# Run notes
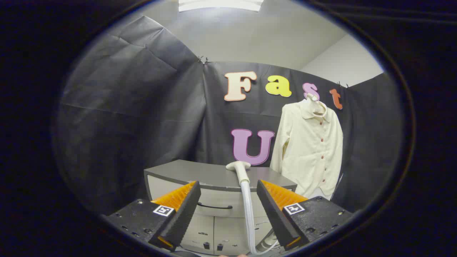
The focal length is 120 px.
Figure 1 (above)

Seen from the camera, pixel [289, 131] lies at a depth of 19.1in.
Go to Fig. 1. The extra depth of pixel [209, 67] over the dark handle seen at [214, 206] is 24.6in.
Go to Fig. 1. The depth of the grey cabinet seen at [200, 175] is 15.3in.
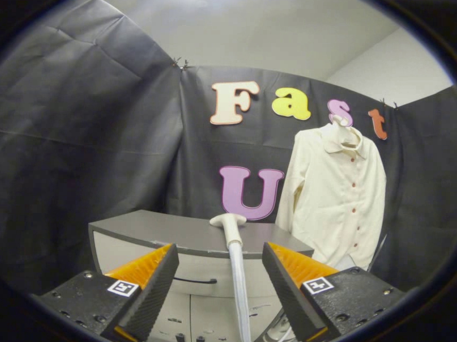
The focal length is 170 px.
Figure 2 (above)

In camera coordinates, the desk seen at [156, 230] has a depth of 15.2in.
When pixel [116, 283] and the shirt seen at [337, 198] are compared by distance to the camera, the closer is pixel [116, 283].
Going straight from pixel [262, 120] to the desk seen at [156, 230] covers 31.1in.
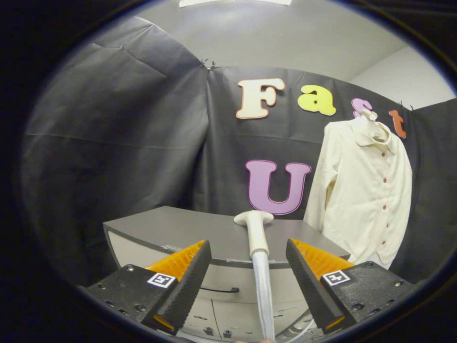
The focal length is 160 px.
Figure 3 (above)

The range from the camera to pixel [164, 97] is 22.3in.
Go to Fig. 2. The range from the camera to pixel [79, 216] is 14.7in.
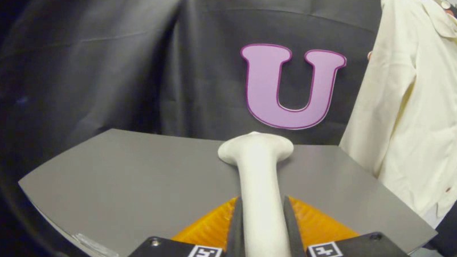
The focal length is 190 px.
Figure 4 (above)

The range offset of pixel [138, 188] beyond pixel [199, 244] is 4.5in.
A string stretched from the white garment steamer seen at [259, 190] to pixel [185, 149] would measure 7.7in.
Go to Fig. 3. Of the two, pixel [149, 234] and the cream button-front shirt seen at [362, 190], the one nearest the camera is pixel [149, 234].
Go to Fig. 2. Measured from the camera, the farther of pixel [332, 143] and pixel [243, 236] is pixel [332, 143].
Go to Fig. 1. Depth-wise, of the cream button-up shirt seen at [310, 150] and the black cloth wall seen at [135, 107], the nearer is the black cloth wall.
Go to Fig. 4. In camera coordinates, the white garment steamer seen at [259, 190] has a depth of 6.0in.
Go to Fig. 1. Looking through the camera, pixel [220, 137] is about 34.4in away.
